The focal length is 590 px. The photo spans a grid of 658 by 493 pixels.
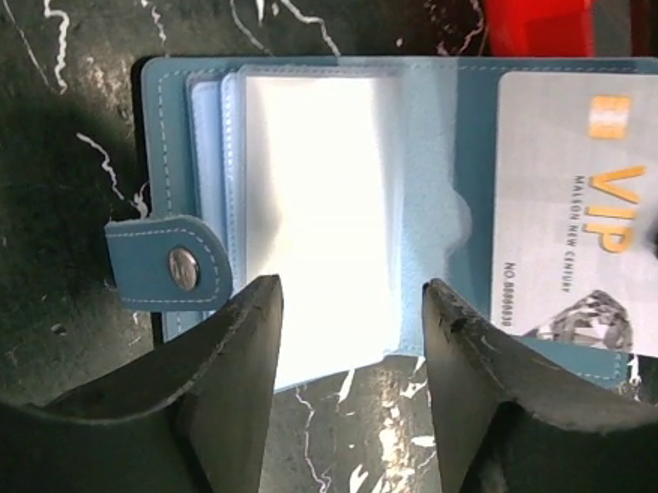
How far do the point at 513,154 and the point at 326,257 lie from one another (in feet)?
0.199

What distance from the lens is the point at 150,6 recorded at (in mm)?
144

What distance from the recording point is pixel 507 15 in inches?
6.40

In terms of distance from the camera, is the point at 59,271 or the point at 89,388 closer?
the point at 89,388

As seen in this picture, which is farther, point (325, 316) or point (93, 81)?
point (325, 316)

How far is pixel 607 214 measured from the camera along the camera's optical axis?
0.149m

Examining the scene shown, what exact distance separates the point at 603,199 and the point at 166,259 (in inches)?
4.45

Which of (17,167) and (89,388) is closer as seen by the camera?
(89,388)

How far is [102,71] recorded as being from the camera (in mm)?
143

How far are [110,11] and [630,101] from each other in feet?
0.413

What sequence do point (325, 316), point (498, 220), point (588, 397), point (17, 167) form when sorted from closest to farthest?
point (588, 397)
point (17, 167)
point (498, 220)
point (325, 316)

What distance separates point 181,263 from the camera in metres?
0.149

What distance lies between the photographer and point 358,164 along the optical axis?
0.166 metres

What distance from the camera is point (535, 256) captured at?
0.164 m

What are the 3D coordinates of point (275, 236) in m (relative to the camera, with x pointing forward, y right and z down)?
(0.163, -0.015, -0.003)

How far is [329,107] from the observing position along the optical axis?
0.154 meters

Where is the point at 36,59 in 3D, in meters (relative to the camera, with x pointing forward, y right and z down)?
(0.136, -0.068, -0.043)

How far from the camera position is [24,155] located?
0.140m

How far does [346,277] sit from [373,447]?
8.5 cm

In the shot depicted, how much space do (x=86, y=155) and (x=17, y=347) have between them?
5.2 cm

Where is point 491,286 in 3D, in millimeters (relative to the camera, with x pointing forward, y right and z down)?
(178, 50, 12)

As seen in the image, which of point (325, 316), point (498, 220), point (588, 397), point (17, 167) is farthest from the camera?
point (325, 316)

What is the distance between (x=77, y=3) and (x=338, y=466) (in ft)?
0.575
